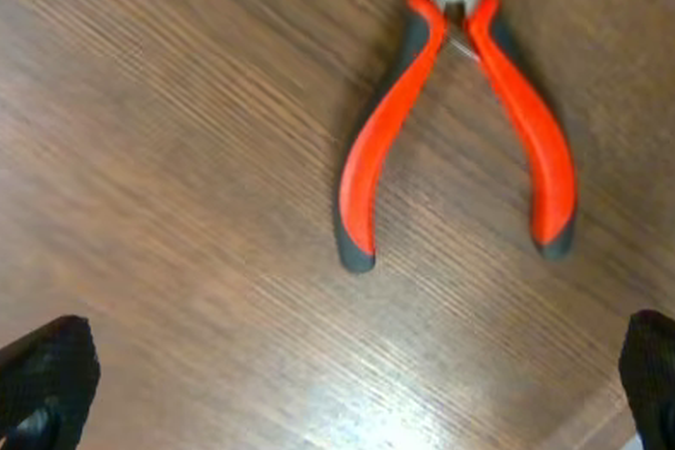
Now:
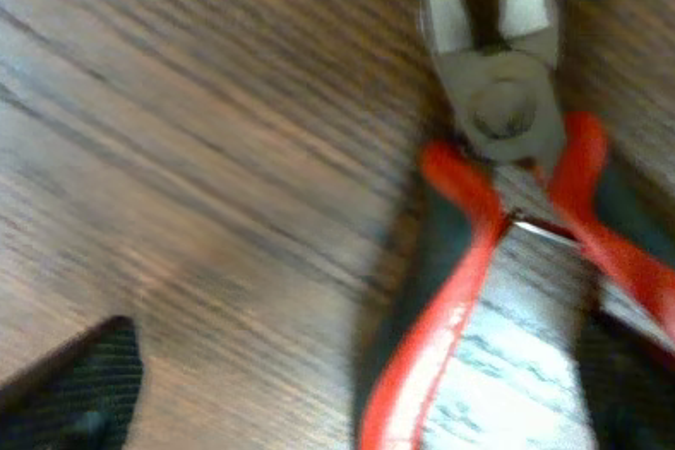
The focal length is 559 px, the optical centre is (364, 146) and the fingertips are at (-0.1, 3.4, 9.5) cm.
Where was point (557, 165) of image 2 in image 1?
[476, 1]
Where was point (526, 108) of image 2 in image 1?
out of view
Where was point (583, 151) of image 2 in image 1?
[488, 3]
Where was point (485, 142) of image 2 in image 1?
out of view
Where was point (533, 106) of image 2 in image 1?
out of view
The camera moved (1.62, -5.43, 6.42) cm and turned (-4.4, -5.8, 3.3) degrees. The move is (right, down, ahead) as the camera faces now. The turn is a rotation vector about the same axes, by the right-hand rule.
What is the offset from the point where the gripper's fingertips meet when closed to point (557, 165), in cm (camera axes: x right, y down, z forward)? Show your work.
In image 1: (476, 1)
Lens distortion: small
Corrected for the turn = (476, 1) rotated by (4.4, 5.8, -3.3) degrees = (529, -59)
Disparity in y = -59 - 165 = -224 px
Pixels from centre = -59 - 146 = -205 px
Depth = (focal length * move down - pixels from centre * move ahead) / disparity = (559 * (-5.43) - (-205) * 6.42) / (-224) = (-3035.37 - (-1316.1)) / (-224) = -1719.27 / (-224) = 7.7 cm
Right of the camera = (x - centre x) * depth / focal length = (557 - 364) * 7.7 / 559 = 2.7 cm
Down from the camera = (y - centre y) * depth / focal length = (165 - 146) * 7.7 / 559 = 0.3 cm
From the fingertips = (right, down, depth) - fingertips = (2.7, 0.3, 7.7) - (-0.1, 3.4, 9.5) = (2.8, -3.1, -1.8) cm
Between the fingers? no
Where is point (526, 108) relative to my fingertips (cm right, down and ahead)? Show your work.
In image 1: out of view, so can't triangulate
Depth: about 7.5 cm
Right of the camera = (x - centre x) * depth / focal length = (526 - 364) * 7.5 / 559 = 2.2 cm
Down from the camera = (y - centre y) * depth / focal length = (108 - 146) * 7.5 / 559 = -0.5 cm
From the fingertips = (right, down, depth) - fingertips = (2.2, -0.5, 7.5) - (-0.1, 3.4, 9.5) = (2.3, -3.9, -2.0) cm
Between the fingers? no
